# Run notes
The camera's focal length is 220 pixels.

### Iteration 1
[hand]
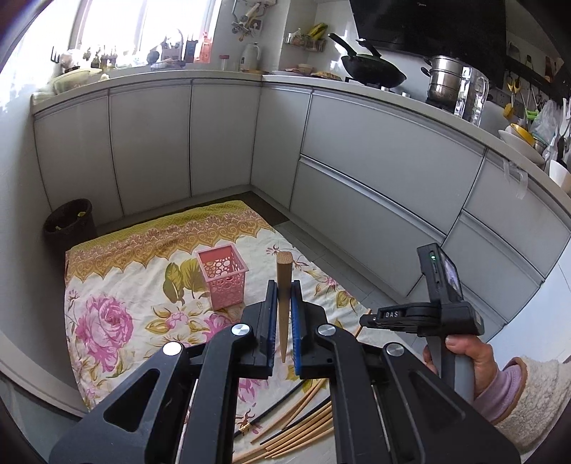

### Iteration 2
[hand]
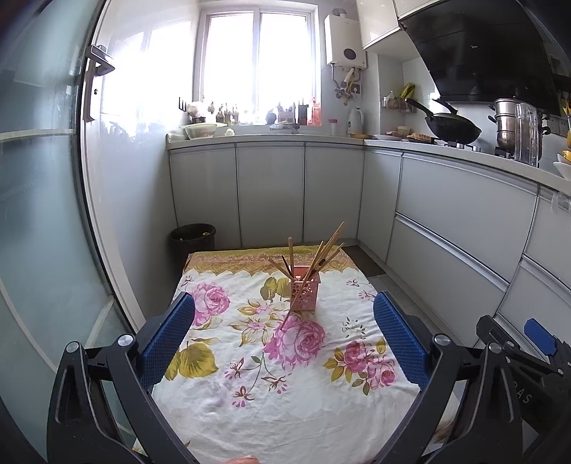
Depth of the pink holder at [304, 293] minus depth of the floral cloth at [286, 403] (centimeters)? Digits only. 22.7
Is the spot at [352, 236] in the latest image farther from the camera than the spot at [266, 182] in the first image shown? Yes.
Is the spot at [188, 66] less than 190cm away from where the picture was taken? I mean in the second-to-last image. Yes.
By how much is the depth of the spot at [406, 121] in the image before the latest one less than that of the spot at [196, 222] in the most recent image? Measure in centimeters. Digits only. 69.8
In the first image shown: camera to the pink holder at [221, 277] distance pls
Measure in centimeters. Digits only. 35.0
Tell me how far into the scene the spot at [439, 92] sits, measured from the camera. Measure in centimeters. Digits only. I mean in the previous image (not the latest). 58.3
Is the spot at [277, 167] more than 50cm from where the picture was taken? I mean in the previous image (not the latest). Yes.
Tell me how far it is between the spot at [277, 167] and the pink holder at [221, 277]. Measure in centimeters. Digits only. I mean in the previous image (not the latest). 91.7
